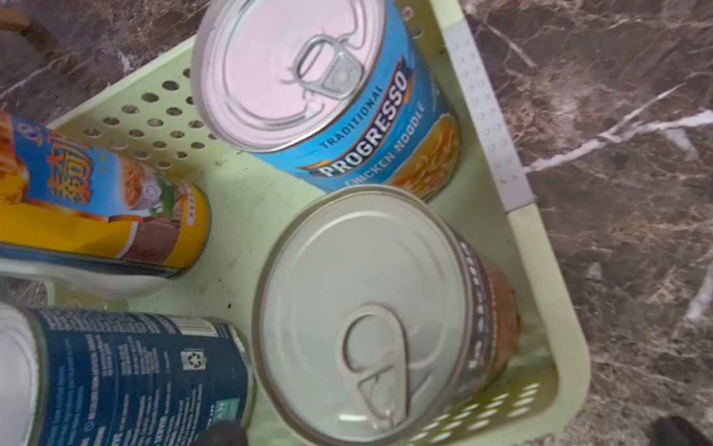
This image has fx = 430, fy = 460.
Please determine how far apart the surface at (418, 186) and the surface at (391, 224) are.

9.1 centimeters.

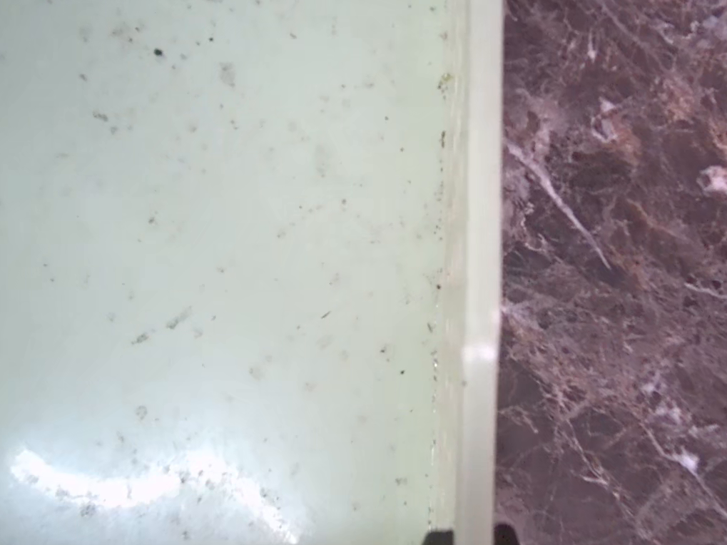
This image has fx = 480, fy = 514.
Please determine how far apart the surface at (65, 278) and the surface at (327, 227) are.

8.4 centimeters.

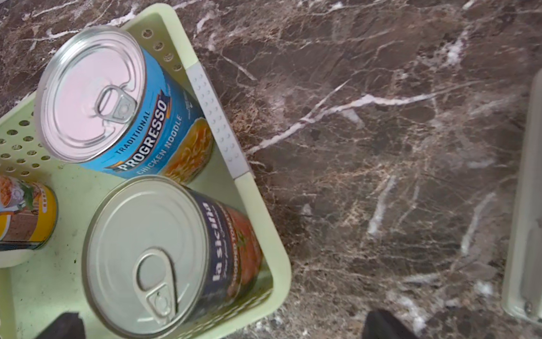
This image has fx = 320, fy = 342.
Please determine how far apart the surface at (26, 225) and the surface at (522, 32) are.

42.3 centimeters.

